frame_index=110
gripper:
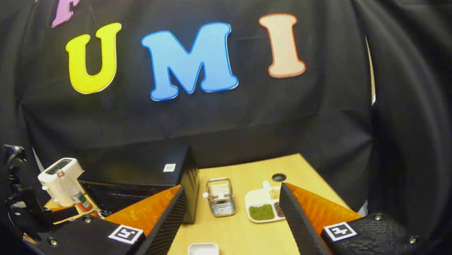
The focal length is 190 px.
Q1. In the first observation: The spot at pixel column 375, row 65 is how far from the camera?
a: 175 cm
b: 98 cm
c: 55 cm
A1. c

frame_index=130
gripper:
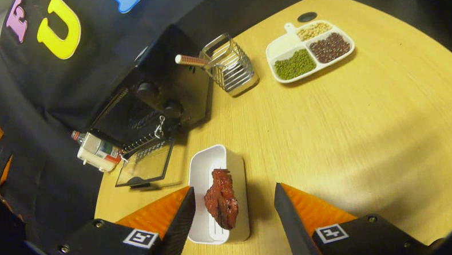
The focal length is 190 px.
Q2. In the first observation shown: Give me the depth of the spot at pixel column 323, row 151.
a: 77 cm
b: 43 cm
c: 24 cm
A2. a

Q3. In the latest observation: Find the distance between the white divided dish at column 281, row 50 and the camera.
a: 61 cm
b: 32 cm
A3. b

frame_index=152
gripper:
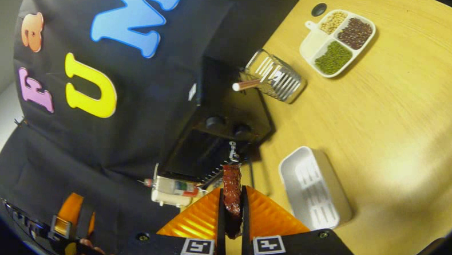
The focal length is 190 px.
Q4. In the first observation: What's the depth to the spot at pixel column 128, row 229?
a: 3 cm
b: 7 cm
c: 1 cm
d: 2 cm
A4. b

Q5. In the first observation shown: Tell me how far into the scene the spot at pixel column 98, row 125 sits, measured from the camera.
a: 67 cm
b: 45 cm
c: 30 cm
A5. a

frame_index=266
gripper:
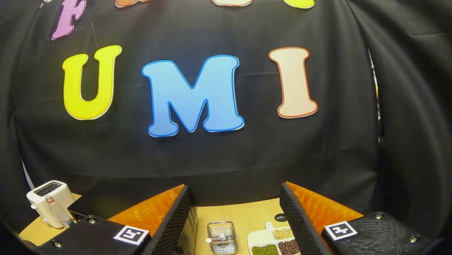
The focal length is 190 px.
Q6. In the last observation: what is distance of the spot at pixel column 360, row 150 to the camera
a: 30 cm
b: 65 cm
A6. b

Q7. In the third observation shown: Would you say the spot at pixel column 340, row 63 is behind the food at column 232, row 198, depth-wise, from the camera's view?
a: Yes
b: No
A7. a

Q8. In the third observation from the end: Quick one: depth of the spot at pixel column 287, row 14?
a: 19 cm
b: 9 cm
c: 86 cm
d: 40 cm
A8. d

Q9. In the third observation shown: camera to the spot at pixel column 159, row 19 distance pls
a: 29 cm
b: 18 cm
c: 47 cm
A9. c

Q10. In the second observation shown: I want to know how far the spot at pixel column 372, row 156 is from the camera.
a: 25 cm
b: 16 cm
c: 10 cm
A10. b

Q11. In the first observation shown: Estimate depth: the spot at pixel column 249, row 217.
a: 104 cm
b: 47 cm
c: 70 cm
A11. b

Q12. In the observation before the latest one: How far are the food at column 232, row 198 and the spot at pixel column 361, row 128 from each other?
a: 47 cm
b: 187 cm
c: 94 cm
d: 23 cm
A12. d

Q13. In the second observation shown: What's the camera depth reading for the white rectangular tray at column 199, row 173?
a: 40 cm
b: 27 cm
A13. b

